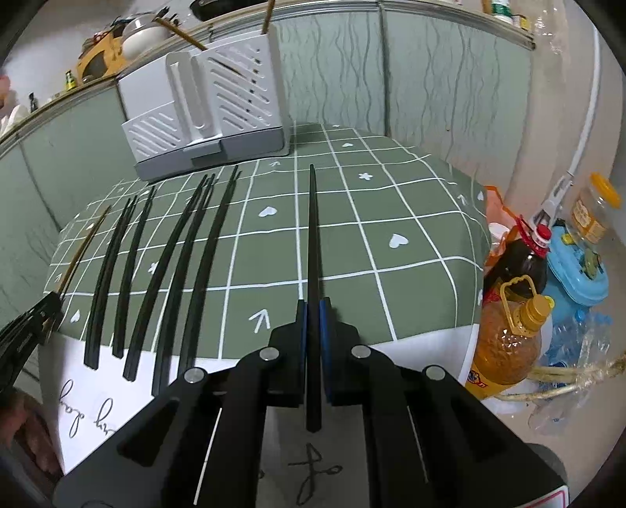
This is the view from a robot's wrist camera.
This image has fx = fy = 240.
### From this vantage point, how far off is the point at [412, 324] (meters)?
That's 0.120 m.

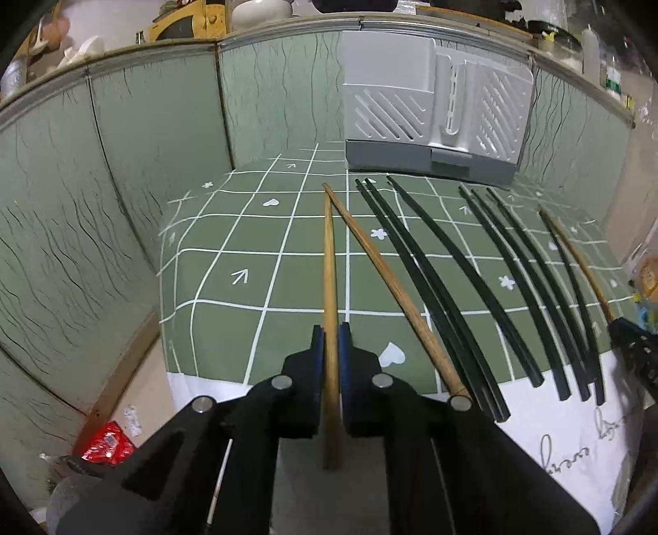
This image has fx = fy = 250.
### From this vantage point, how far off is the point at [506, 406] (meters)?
That's 0.094 m.

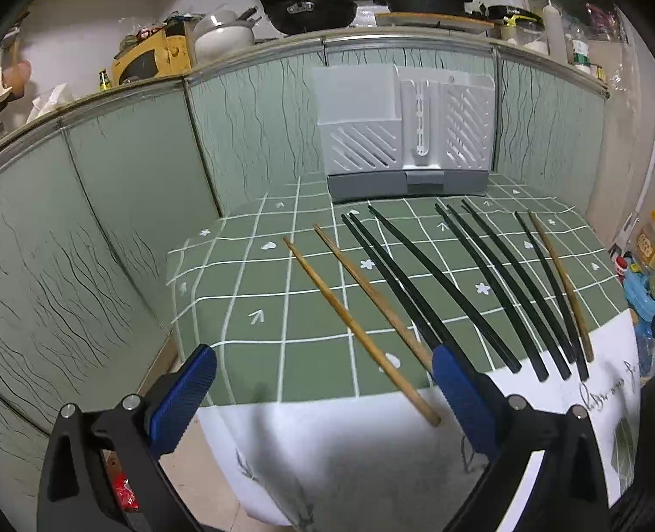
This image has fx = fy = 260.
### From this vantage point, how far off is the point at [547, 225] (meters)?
That's 0.265 m.

